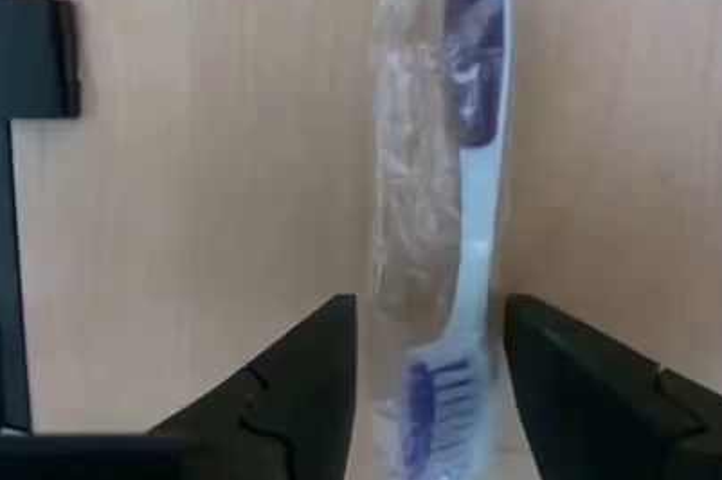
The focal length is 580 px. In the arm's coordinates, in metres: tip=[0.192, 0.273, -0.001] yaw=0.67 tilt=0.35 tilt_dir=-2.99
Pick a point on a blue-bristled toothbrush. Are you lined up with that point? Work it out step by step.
Blue-bristled toothbrush: at (447, 428)
Where the gripper would land: (431, 315)
Gap right in the image ≈ 0.005 m
Gap up in the image ≈ -0.016 m
Image right, in the arm's axes = (cos(yaw), sin(yaw)) = (cos(0.67), sin(0.67)) = (0.784, 0.621)
Image up, in the arm's axes = (-sin(yaw), cos(yaw)) = (-0.621, 0.784)
Move = gap right × image right + gap up × image up = 0.005 × (0.784, 0.621) + (-0.016) × (-0.621, 0.784) = (0.014, -0.009) m
New position = tip + move = (0.192, 0.273) + (0.014, -0.009) = (0.206, 0.264) m
Distance to move = √(0.014² + (-0.009)²) = 0.017 m
Lined up (within 0.02 m)? 0.017 < 0.02, so yes
